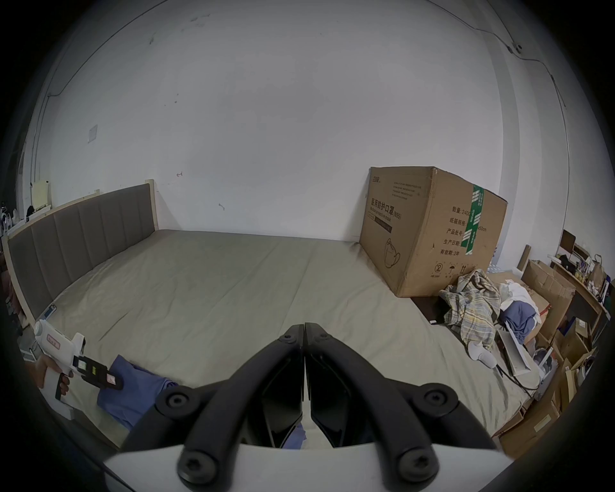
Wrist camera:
Input: What's the distance to point 388,147 from the camera position? Reply in plain English.
Output: From where the picture was taken, point 388,147 is about 37.4 inches away.
Input: Compared with point 188,160, is point 465,253 closer to the camera?
Output: Yes
Input: From the viewpoint of this shot, is point 155,226 under 23 inches away?
Output: No
Input: What's the camera depth reading for point 326,138? Reply in plain English.
Output: Relative to the camera, point 326,138 sits at a depth of 36.9 inches.
Input: From the camera's point of view, which is nearer: point 202,123 or point 425,323? Reply in plain English.
Output: Of point 202,123 and point 425,323, the lower depth value goes to point 425,323.
Input: Estimate the true distance between point 326,138 and point 155,226. Reply in plain English.
Output: The Euclidean distance from point 326,138 to point 155,226 measures 53.1 inches.
